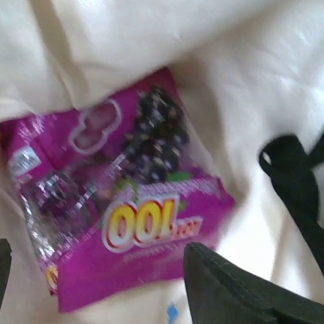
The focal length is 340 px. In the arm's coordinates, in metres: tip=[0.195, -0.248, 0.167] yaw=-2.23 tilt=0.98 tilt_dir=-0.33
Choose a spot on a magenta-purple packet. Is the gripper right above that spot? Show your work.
Magenta-purple packet: at (119, 221)
Spot straight below the gripper: (160, 239)
Error right in the picture ≈ -0.020 m
Error up in the picture ≈ 0.012 m
Picture right, in the arm's axes = (cos(yaw), sin(yaw)) = (cos(-2.23), sin(-2.23)) = (-0.612, -0.790)
Picture up, in the arm's axes = (-sin(yaw), cos(yaw)) = (0.790, -0.612)
Move = error right * picture right + error up * picture up = -0.020 * (-0.612, -0.790) + 0.012 * (0.790, -0.612) = (0.022, 0.008) m
New position = tip + move = (0.195, -0.248) + (0.022, 0.008) = (0.217, -0.240) m
Distance to move = sqrt(0.022^2 + 0.008^2) = 0.023 m
Lined up (within 0.02 m)? 0.023 >= 0.02, so no
